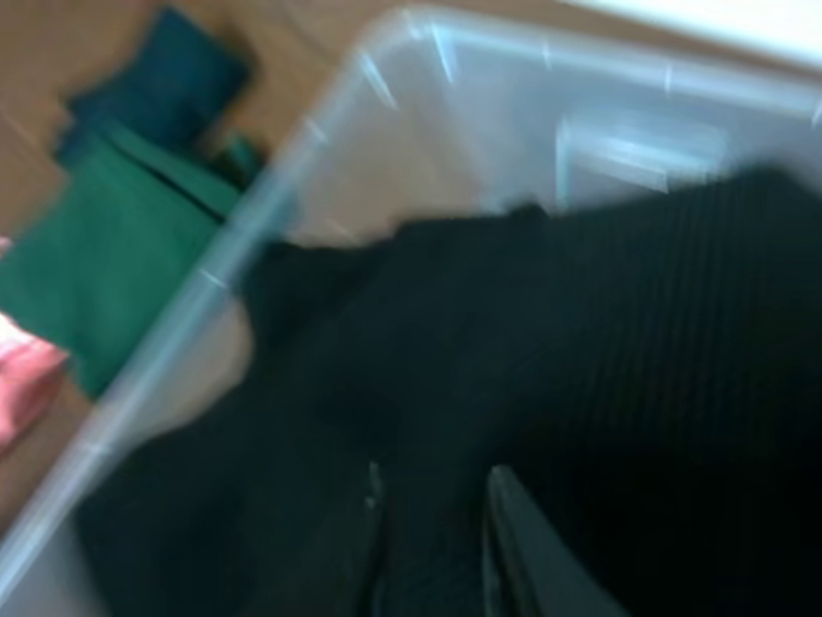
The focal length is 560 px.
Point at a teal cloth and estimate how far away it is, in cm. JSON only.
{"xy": [86, 280], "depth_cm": 36.3}
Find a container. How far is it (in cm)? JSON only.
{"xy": [482, 113], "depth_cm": 27.0}
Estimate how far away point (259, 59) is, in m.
0.50
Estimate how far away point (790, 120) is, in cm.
18.4
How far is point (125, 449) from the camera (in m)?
0.22
